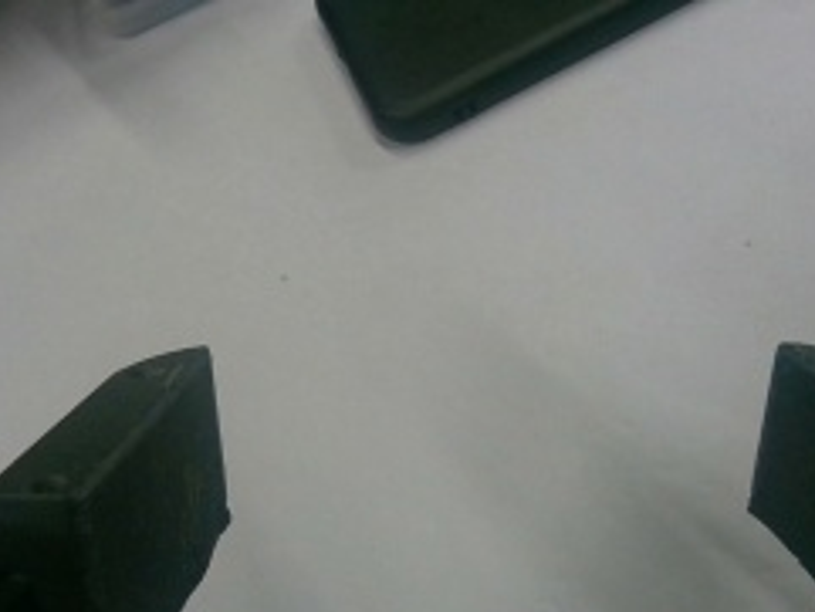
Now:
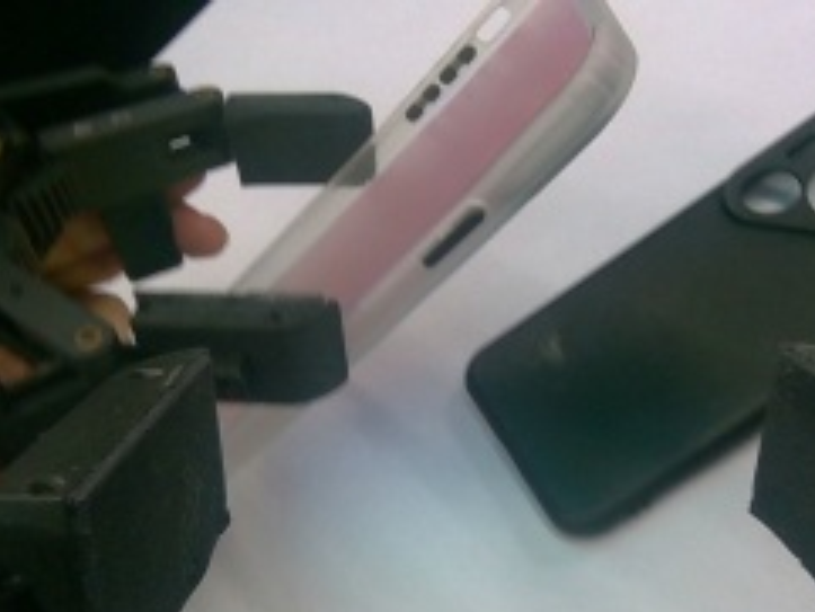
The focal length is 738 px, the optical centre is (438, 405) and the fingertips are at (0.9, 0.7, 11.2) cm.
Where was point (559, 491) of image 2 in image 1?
[385, 87]
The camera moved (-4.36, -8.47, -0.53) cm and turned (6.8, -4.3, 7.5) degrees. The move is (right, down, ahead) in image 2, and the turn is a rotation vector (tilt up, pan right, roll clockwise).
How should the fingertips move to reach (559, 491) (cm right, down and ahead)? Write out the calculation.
Same point in image 1: (385, 87)
Lens distortion: small
With the camera's turn undone = (385, 87) rotated by (-6.8, 4.3, -7.5) degrees = (408, 193)
Disparity in y = 193 − 491 = -298 px
Pixels from centre = 193 − 405 = -212 px
Depth = (focal length × move down − pixels from centre × move ahead) ÷ disparity = (738 × (-8.47) − (-212) × (-0.53)) ÷ (-298) = (-6250.86 − 112.36) ÷ (-298) = -6363.22 ÷ (-298) = 21.4 cm
Right of the camera = (x − centre x) × depth ÷ focal length = (559 − 438) × 21.4 ÷ 738 = 3.5 cm
Down from the camera = (y − centre y) × depth ÷ focal length = (491 − 405) × 21.4 ÷ 738 = 2.5 cm
From the fingertips = (right, down, depth) − fingertips = (3.5, 2.5, 21.4) − (0.9, 0.7, 11.2) = (2.6, 1.8, 10.2) cm
If I closed now, would that point be between the fingertips? no
